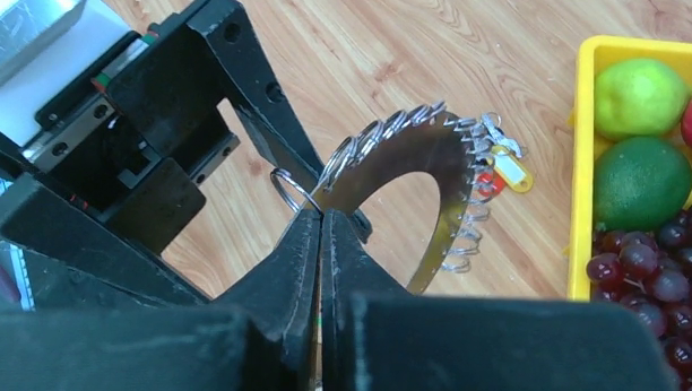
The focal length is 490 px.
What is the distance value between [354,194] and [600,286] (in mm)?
230

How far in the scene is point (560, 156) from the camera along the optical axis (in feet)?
1.45

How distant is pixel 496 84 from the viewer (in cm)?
48.1

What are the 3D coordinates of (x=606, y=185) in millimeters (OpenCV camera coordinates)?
(194, -8, 371)

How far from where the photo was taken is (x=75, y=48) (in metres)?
0.16

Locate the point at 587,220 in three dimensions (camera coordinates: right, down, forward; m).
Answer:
(0.170, 0.017, 0.353)

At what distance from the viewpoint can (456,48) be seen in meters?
0.51

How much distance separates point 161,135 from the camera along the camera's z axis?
195 millimetres

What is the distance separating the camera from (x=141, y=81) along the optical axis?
0.17 metres

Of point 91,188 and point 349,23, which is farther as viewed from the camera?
point 349,23

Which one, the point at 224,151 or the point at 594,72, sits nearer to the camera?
the point at 224,151

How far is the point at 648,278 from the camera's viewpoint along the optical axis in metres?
0.31

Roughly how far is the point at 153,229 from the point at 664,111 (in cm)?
37.8

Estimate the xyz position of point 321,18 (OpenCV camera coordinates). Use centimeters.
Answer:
(-2.8, -20.3, 54.2)

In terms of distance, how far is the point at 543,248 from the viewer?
0.41 m

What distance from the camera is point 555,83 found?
475 millimetres

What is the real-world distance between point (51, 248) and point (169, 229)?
7.1 cm

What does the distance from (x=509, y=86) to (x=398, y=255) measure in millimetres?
205

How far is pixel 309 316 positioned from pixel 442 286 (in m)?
0.34

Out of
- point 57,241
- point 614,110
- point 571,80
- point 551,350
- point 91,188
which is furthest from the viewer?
point 571,80

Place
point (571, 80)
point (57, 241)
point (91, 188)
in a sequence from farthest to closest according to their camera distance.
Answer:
point (571, 80) → point (91, 188) → point (57, 241)

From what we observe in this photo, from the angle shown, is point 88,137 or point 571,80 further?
point 571,80

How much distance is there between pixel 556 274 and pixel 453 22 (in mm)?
282
